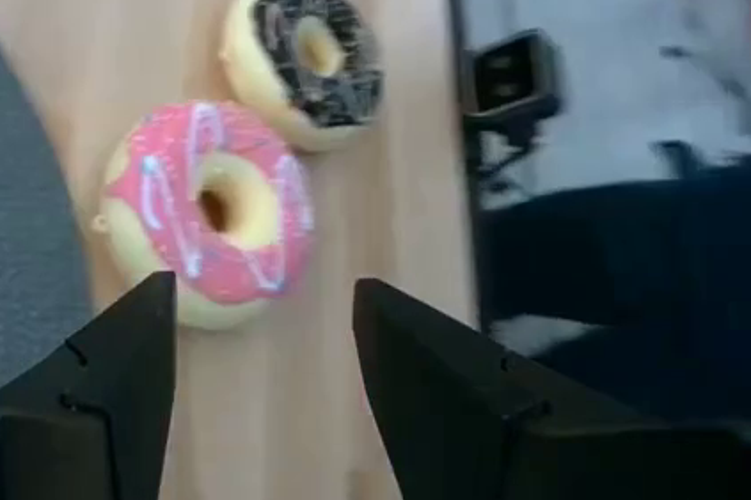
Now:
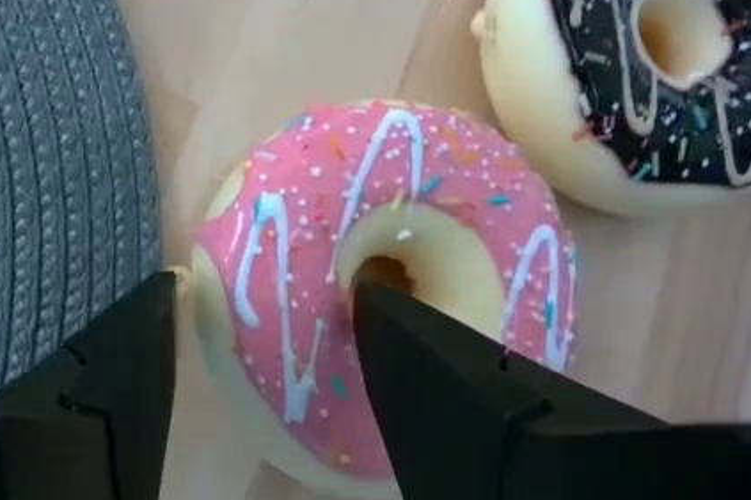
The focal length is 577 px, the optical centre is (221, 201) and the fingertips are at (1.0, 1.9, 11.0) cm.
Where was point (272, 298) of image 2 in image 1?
[165, 212]
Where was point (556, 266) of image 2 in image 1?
[294, 173]
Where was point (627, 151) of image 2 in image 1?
[313, 111]
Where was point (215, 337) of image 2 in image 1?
[135, 244]
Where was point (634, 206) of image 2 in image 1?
[318, 142]
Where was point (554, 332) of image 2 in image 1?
[302, 209]
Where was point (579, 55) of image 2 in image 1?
[279, 65]
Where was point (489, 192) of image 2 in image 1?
[254, 140]
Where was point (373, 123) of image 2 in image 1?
[190, 111]
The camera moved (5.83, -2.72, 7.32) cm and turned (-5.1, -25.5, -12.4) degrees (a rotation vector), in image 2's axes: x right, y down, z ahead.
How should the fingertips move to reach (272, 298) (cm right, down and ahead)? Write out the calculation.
Match in image 1: (165, 212)
Lens distortion: small
With the camera's turn undone = (165, 212) rotated by (5.1, 25.5, 12.4) degrees = (433, 176)
Disparity in x = 433 - 272 = 161 px
Pixels from centre = 433 - 221 = 212 px
Depth = (focal length · move right - pixels from centre · move ahead) / disparity = (577 · 5.83 - 212 · 7.32) / 161 = (3363.91 - 1551.84) / 161 = 1812.07 / 161 = 11.3 cm
Right of the camera = (x - centre x) · depth / focal length = (272 - 221) · 11.3 / 577 = 1.0 cm
Down from the camera = (y - centre y) · depth / focal length = (298 - 201) · 11.3 / 577 = 1.9 cm
Offset = (right, down, depth) - fingertips = (1.0, 1.9, 11.3) - (1.0, 1.9, 11.0) = (0.0, 0.0, 0.3) cm
Between the fingers? yes
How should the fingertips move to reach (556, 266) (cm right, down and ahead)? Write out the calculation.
Match in image 1: (294, 173)
Lens distortion: small
With the camera's turn undone = (294, 173) rotated by (5.1, 25.5, 12.4) degrees = (603, 162)
Disparity in y = 162 - 266 = -104 px
Pixels from centre = 162 - 201 = -39 px
Depth = (focal length · move down - pixels from centre · move ahead) / disparity = (577 · (-2.72) - (-39) · 7.32) / (-104) = (-1569.44 - (-285.48)) / (-104) = -1283.96 / (-104) = 12.3 cm
Right of the camera = (x - centre x) · depth / focal length = (556 - 221) · 12.3 / 577 = 7.1 cm
Down from the camera = (y - centre y) · depth / focal length = (266 - 201) · 12.3 / 577 = 1.4 cm
Offset = (right, down, depth) - fingertips = (7.1, 1.4, 12.3) - (1.0, 1.9, 11.0) = (6.1, -0.5, 1.3) cm
Between the fingers? no
